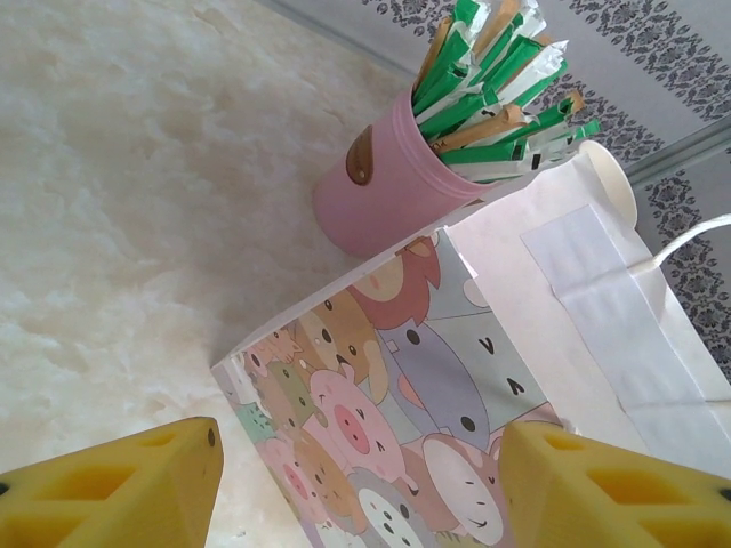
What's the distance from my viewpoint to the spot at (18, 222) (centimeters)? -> approximately 30.6 centimeters
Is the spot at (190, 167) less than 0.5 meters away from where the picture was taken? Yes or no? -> yes
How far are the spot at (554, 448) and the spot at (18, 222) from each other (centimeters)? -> approximately 35.9 centimeters
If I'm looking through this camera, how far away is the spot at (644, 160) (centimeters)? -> approximately 83.6 centimeters
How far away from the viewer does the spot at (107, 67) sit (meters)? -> approximately 0.379 meters
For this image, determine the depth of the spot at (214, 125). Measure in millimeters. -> approximately 418 millimeters
